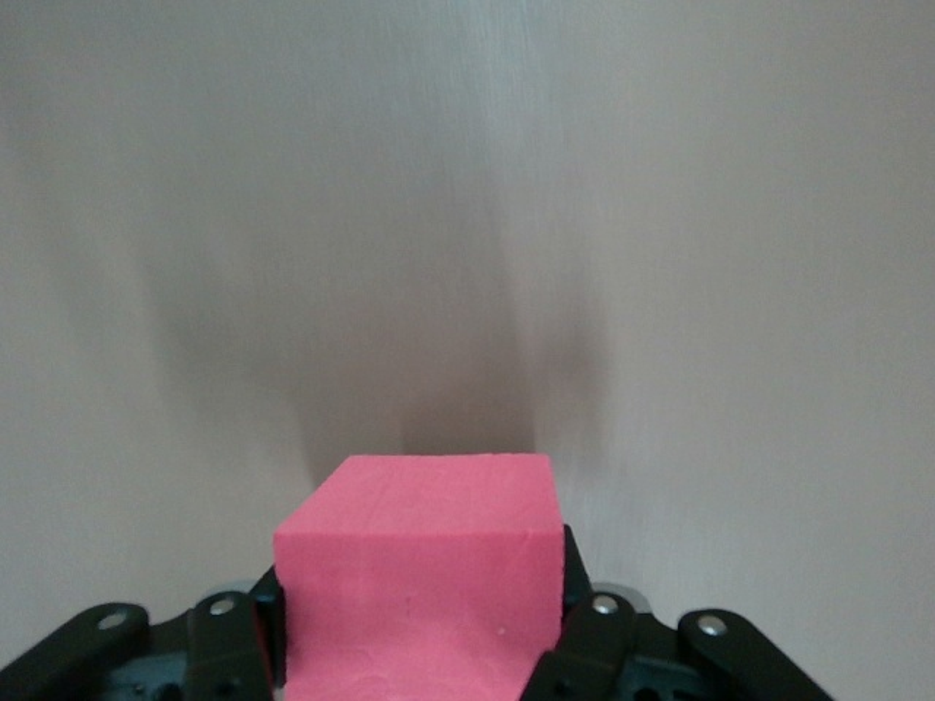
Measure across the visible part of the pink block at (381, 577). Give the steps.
True span ≈ 5.9 cm
Edge pixels: (279, 577), (561, 577)
Apparent span = 561 − 279 = 282 px
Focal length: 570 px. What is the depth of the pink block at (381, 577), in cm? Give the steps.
Distance = focal length × true span ÷ apparent span = 570 × 5.9 ÷ 282 = 11.9 cm
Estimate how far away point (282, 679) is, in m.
0.084
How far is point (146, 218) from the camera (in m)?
0.183
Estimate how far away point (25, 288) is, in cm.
18.7
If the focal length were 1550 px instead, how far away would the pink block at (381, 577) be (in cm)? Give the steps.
Distance = focal length × true span ÷ apparent span = 1550 × 5.9 ÷ 282 = 32.4 cm
